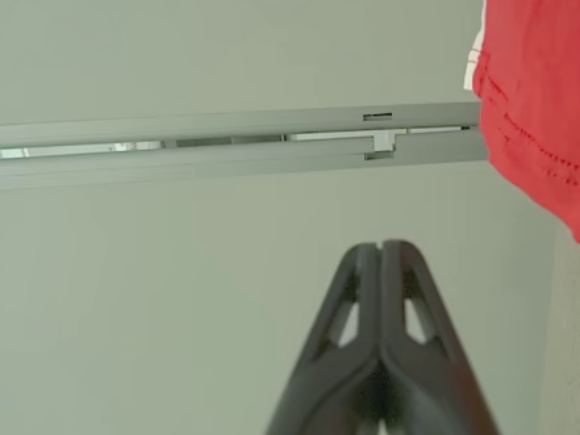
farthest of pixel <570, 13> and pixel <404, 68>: Pixel <404, 68>
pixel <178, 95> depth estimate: 0.444 metres
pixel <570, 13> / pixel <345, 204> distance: 0.339 metres
